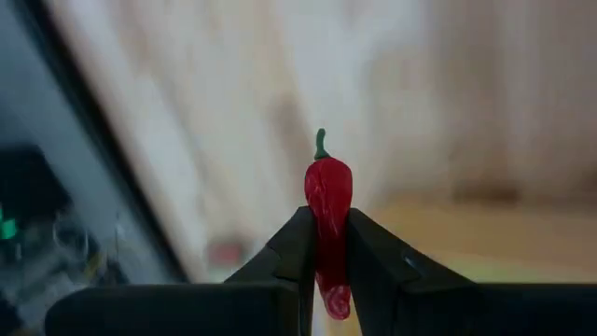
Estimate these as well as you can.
Input: Range to the surface at column 150, row 192? Reply in plain English.
Output: The surface at column 150, row 192 sits about 34.2 centimetres away.
Input: What's the range from the camera to the surface at column 376, row 138? Reply in plain English.
Output: Roughly 21.4 centimetres from the viewpoint.
Input: From the camera, how far is the surface at column 109, row 130? Reply in plain English.
Output: Close to 32.5 centimetres.
Input: From this vantage point, how far off is the surface at column 189, row 136? Reply in plain English.
Output: 28.4 centimetres, roughly.
Input: Can you measure the surface at column 328, row 251 to the surface at column 189, row 136? Reply in plain English.
Output: Looks like 22.8 centimetres.
